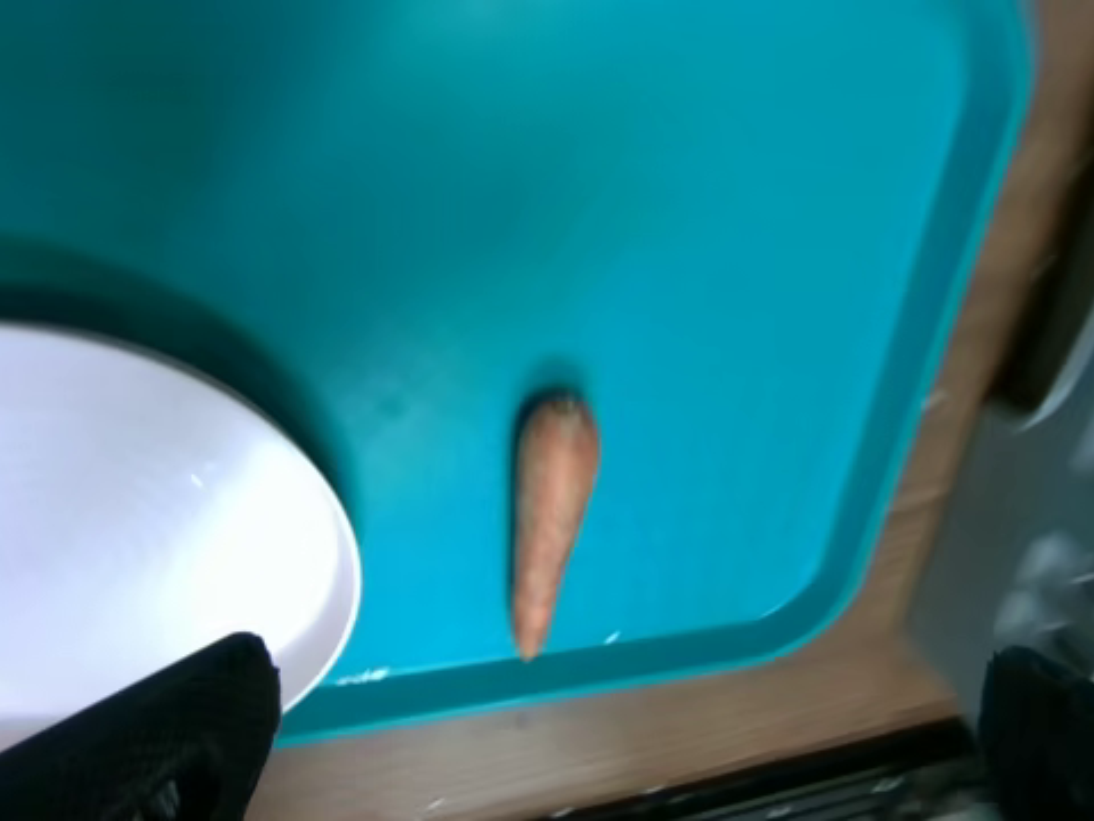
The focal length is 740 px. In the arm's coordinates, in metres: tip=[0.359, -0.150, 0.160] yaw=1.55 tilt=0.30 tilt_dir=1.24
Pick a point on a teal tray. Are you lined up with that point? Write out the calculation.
Teal tray: at (418, 206)
Where the gripper would land: (480, 257)
Offset right in the image ≈ -0.016 m
Offset up in the image ≈ 0.017 m
Image right, in the arm's axes = (cos(yaw), sin(yaw)) = (cos(1.55), sin(1.55)) = (0.021, 1.000)
Image up, in the arm's axes = (-sin(yaw), cos(yaw)) = (-1.000, 0.021)
Move = offset right · image right + offset up · image up = -0.016 · (0.021, 1.000) + 0.017 · (-1.000, 0.021) = (-0.017, -0.016) m
New position = tip + move = (0.359, -0.150) + (-0.017, -0.016) = (0.342, -0.166) m
Length of the move = √((-0.017)² + (-0.016)²) = 0.023 m
Lined up (within 0.02 m)? 0.023 ≥ 0.02, so no
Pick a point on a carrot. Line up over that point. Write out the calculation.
Carrot: at (554, 436)
Where the gripper would land: (480, 257)
Offset right in the image ≈ 0.016 m
Offset up in the image ≈ -0.055 m
Image right, in the arm's axes = (cos(yaw), sin(yaw)) = (cos(1.55), sin(1.55)) = (0.021, 1.000)
Image up, in the arm's axes = (-sin(yaw), cos(yaw)) = (-1.000, 0.021)
Move = offset right · image right + offset up · image up = 0.016 · (0.021, 1.000) + (-0.055) · (-1.000, 0.021) = (0.055, 0.015) m
New position = tip + move = (0.359, -0.150) + (0.055, 0.015) = (0.414, -0.135) m
Length of the move = √(0.055² + 0.015²) = 0.057 m
Lined up before moving (within 0.02 m)? 0.057 ≥ 0.02, so no
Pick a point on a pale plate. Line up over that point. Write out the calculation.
Pale plate: at (124, 527)
Where the gripper would land: (480, 257)
Offset right in the image ≈ -0.122 m
Offset up in the image ≈ -0.078 m
Image right, in the arm's axes = (cos(yaw), sin(yaw)) = (cos(1.55), sin(1.55)) = (0.021, 1.000)
Image up, in the arm's axes = (-sin(yaw), cos(yaw)) = (-1.000, 0.021)
Move = offset right · image right + offset up · image up = -0.122 · (0.021, 1.000) + (-0.078) · (-1.000, 0.021) = (0.075, -0.124) m
New position = tip + move = (0.359, -0.150) + (0.075, -0.124) = (0.434, -0.274) m
Length of the move = √(0.075² + (-0.124)²) = 0.145 m
Lined up before moving (within 0.02 m)? 0.145 ≥ 0.02, so no
